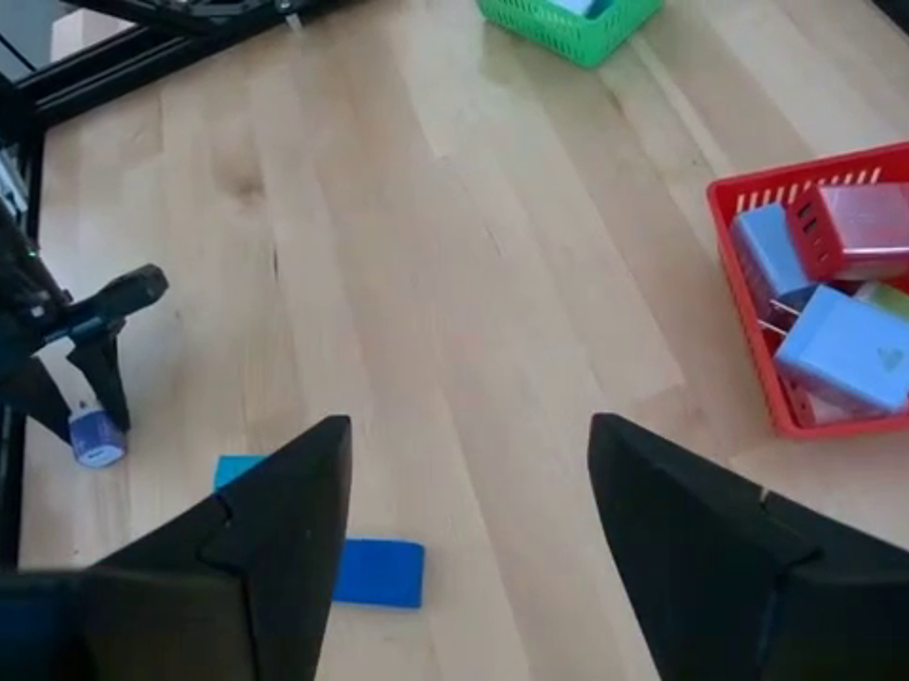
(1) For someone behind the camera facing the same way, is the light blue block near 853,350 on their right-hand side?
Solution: yes
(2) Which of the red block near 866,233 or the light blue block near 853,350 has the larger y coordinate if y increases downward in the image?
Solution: the light blue block
